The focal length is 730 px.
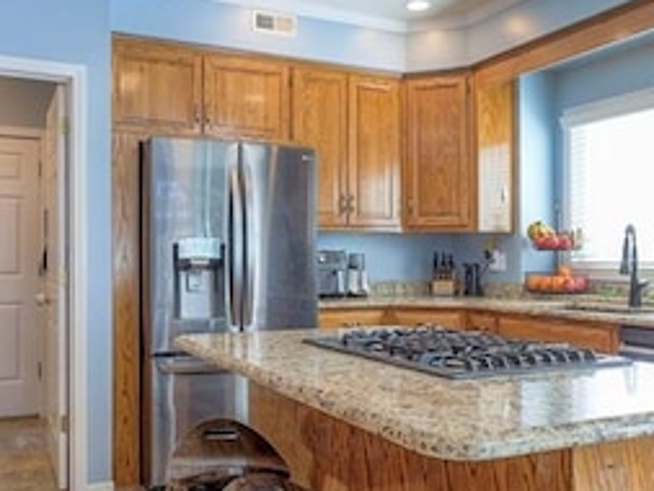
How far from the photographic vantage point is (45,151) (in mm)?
4634

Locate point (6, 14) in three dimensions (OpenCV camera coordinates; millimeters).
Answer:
(-1477, -1062, 3289)

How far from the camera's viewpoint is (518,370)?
1.47m

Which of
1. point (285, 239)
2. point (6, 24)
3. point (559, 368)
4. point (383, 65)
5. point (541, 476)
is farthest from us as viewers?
point (383, 65)

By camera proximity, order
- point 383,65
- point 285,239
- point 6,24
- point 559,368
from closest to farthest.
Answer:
1. point 559,368
2. point 6,24
3. point 285,239
4. point 383,65

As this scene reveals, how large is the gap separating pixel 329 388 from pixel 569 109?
12.2 feet

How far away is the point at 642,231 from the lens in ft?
13.5

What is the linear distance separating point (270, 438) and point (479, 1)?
10.7 feet

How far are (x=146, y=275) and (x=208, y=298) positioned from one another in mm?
333

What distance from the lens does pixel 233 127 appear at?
4086 mm

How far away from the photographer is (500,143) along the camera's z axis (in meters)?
4.54

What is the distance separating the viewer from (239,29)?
4224 millimetres

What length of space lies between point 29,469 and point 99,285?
1.22 meters

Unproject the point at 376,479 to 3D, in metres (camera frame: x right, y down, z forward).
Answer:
(0.11, 0.54, 1.66)

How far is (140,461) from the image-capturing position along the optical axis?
142 inches

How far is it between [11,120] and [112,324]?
2.30 metres

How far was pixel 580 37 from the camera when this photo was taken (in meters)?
3.84

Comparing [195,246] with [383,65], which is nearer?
[195,246]

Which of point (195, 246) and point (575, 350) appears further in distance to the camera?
point (195, 246)

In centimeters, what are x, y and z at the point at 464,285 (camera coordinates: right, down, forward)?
(90, 27, 484)

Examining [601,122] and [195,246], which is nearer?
[195,246]

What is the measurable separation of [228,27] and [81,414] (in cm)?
229

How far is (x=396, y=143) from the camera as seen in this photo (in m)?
4.67
